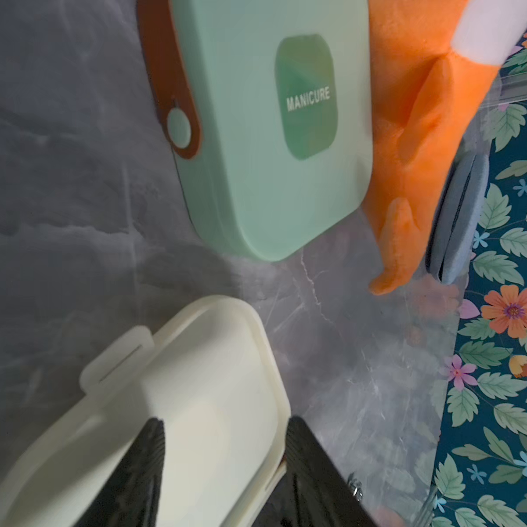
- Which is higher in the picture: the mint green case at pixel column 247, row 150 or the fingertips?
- In the picture, the mint green case at pixel column 247, row 150 appears higher than the fingertips.
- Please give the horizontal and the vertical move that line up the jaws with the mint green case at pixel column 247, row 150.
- Adjust 0.5 centimetres to the right and 7.5 centimetres up.
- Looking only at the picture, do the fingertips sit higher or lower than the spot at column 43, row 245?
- In the picture, the fingertips appear lower than the spot at column 43, row 245.
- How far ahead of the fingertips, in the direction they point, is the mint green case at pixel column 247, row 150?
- It's 4.3 centimetres.
